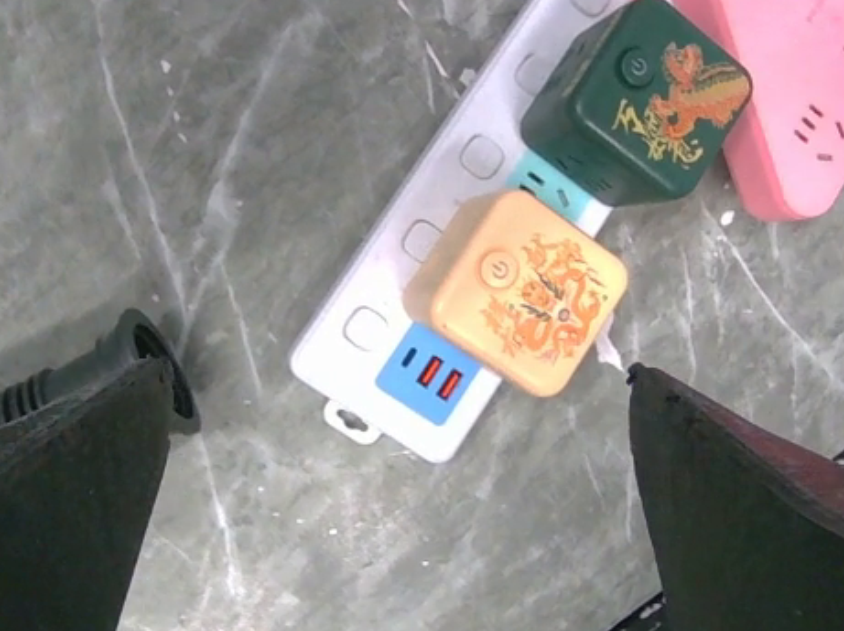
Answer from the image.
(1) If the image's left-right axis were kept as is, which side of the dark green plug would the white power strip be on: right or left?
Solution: left
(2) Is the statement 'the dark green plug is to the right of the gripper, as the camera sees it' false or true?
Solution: true
